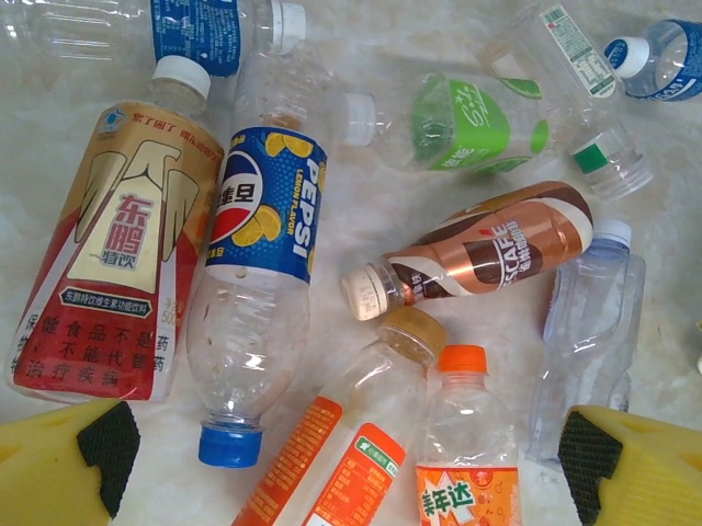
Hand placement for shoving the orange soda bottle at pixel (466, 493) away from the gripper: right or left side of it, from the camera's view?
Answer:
left
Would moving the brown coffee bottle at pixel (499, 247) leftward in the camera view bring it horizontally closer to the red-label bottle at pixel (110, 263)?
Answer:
yes
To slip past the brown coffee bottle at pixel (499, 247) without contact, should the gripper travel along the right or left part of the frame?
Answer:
left
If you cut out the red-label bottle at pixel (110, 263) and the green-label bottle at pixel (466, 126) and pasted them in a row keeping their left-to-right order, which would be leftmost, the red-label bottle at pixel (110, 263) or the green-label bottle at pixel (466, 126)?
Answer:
the red-label bottle
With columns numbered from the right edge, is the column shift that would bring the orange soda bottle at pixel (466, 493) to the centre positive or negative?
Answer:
positive
